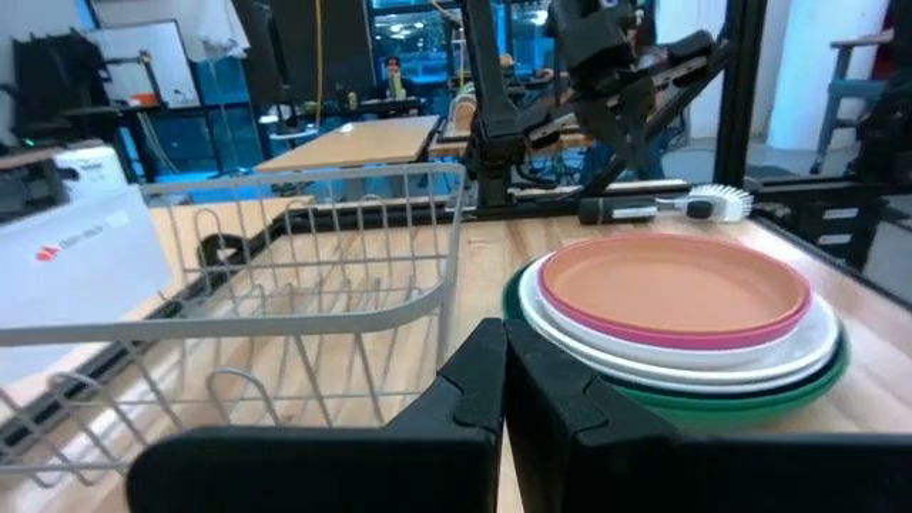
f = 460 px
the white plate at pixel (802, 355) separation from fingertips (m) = 0.262
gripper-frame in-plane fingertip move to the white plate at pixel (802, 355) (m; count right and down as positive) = [0.197, 0.093]
